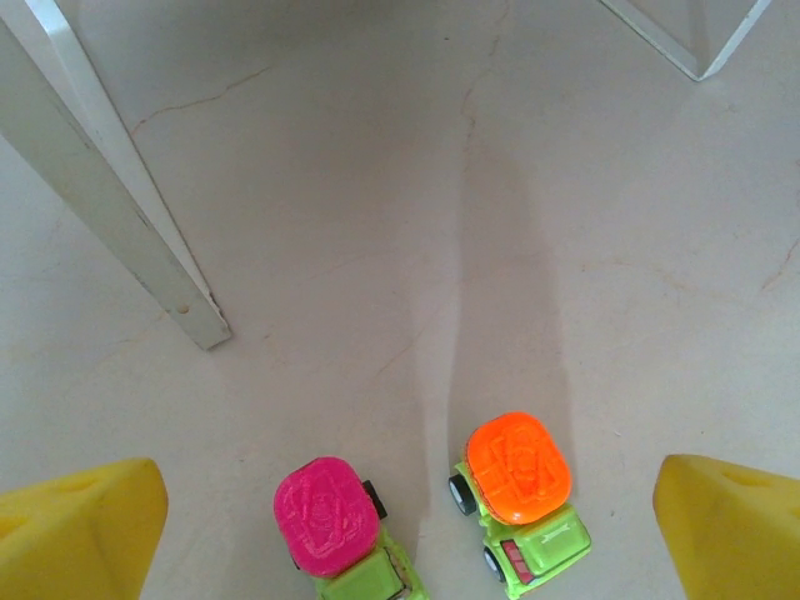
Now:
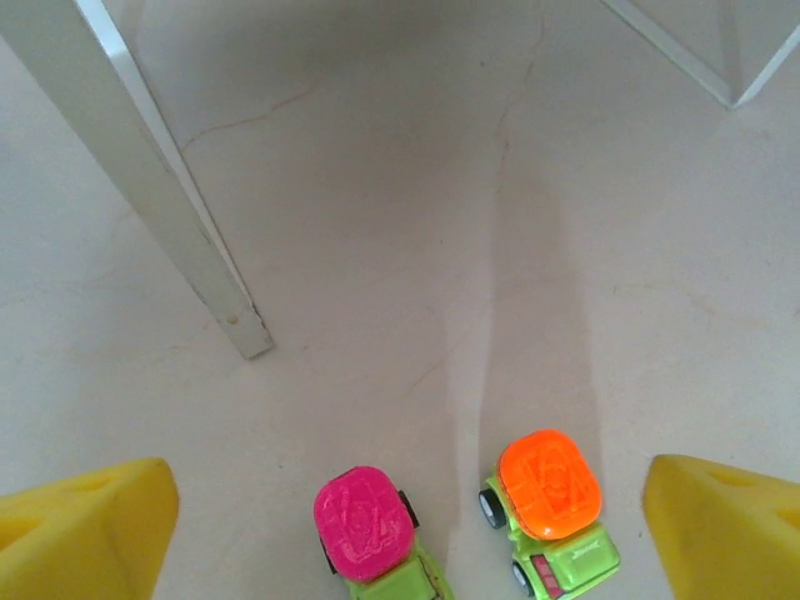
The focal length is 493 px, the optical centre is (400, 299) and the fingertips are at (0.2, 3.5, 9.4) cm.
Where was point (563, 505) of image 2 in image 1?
[531, 488]
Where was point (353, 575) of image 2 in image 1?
[316, 571]
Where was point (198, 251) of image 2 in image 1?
[134, 236]
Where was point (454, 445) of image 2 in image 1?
[422, 432]
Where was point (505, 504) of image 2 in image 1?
[474, 490]
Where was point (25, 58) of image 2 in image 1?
out of view
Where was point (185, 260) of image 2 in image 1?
[121, 245]
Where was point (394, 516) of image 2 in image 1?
[357, 508]
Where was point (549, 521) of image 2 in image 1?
[518, 506]
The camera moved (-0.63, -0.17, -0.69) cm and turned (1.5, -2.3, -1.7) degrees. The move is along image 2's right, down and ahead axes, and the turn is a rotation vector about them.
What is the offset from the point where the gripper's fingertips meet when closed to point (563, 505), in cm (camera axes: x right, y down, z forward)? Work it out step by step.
Same point in image 1: (531, 488)
Lens distortion: small
Without the rotation = (531, 488) rotated by (-1.5, 2.3, 1.7) degrees = (548, 509)
Parallax in x = 548 - 563 = -15 px
Pixels from centre = 548 - 400 = 148 px
Depth = (focal length * move right - pixels from centre * move ahead) / parallax = (493 * (-0.63) - 148 * (-0.69)) / (-15) = (-310.59 - (-102.12)) / (-15) = -208.47 / (-15) = 13.9 cm
Right of the camera = (x - centre x) * depth / focal length = (563 - 400) * 13.9 / 493 = 4.6 cm
Down from the camera = (y - centre y) * depth / focal length = (505 - 299) * 13.9 / 493 = 5.8 cm
Offset = (right, down, depth) - fingertips = (4.6, 5.8, 13.9) - (0.2, 3.5, 9.4) = (4.4, 2.3, 4.5) cm
Between the fingers? no
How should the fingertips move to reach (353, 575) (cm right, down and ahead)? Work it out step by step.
Same point in image 1: (316, 571)
Lens distortion: small
Without the rotation = (316, 571) rotated by (-1.5, 2.3, 1.7) degrees = (327, 584)
Parallax in x = 327 - 353 = -26 px
Pixels from centre = 327 - 400 = -73 px
Depth = (focal length * move right - pixels from centre * move ahead) / parallax = (493 * (-0.63) - (-73) * (-0.69)) / (-26) = (-310.59 - 50.37) / (-26) = -360.96 / (-26) = 13.9 cm
Right of the camera = (x - centre x) * depth / focal length = (353 - 400) * 13.9 / 493 = -1.3 cm
Down from the camera = (y - centre y) * depth / focal length = (575 - 299) * 13.9 / 493 = 7.8 cm
Offset = (right, down, depth) - fingertips = (-1.3, 7.8, 13.9) - (0.2, 3.5, 9.4) = (-1.5, 4.3, 4.5) cm
Between the fingers? no
